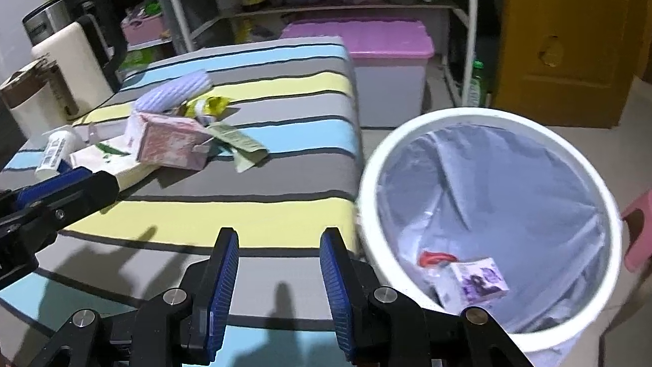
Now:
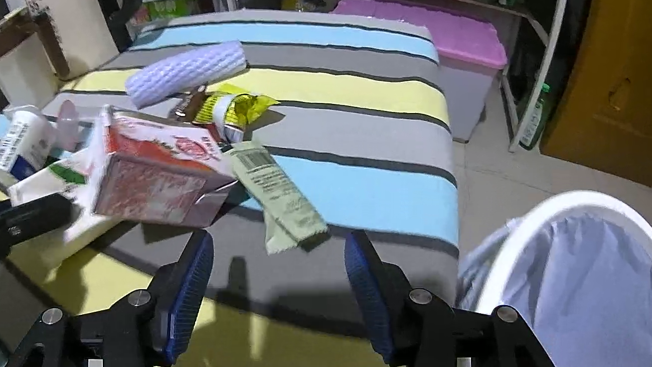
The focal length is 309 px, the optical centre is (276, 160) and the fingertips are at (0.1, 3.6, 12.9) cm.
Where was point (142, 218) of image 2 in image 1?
[163, 163]
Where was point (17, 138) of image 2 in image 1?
[58, 148]
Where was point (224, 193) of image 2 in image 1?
[208, 145]
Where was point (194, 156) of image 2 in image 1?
[188, 127]
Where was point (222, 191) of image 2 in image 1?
[206, 143]
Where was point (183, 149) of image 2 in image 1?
[181, 125]
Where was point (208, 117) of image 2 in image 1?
[193, 113]
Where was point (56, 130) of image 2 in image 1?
[87, 142]
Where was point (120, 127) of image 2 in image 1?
[145, 117]
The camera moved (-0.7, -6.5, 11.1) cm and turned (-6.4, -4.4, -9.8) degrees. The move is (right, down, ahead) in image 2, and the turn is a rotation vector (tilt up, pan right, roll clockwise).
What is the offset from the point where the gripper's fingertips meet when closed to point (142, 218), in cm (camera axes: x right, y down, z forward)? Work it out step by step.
Same point in image 1: (163, 163)
Lens distortion: small
Without the rotation = (163, 163) rotated by (6.4, 4.4, 9.8) degrees = (192, 112)
Shift in y = 112 − 218 = -106 px
Pixels from centre = 112 − 160 = -48 px
Depth = (focal length × move down − pixels from centre × move ahead) ÷ shift = (309 × (-6.5) − (-48) × 11.1) ÷ (-106) = (-2008.5 − (-532.8)) ÷ (-106) = -1475.7 ÷ (-106) = 13.9 cm
Right of the camera ≈ -6.6 cm
Down from the camera ≈ 2.9 cm
Offset = (right, down, depth) − fingertips = (-6.6, 2.9, 13.9) − (0.1, 3.6, 12.9) = (-6.7, -0.7, 1.0) cm
Is that point where the fingertips would close? no
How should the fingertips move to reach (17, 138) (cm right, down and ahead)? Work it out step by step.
Same point in image 1: (58, 148)
Lens distortion: too large to triangulate
Estimated depth ≈ 17.4 cm
Right of the camera ≈ -19.9 cm
Down from the camera ≈ -1.7 cm
Offset = (right, down, depth) − fingertips = (-19.9, -1.7, 17.4) − (0.1, 3.6, 12.9) = (-20.0, -5.3, 4.5) cm
Is that point where the fingertips would close? no
